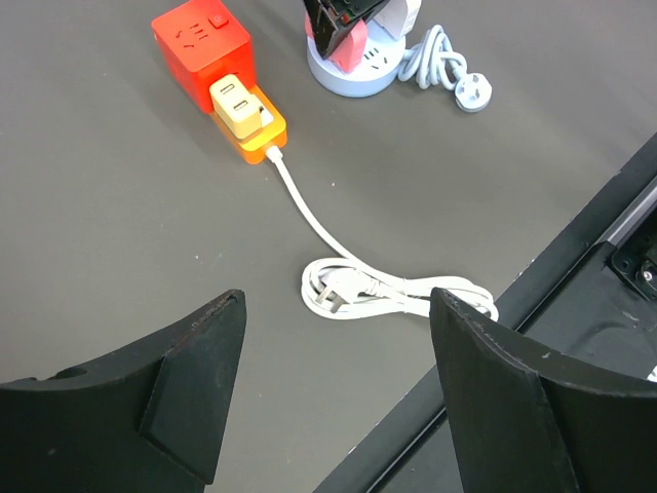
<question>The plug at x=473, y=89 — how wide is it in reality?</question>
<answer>3.6 cm.</answer>
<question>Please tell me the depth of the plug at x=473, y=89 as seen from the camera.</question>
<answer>41.0 cm.</answer>
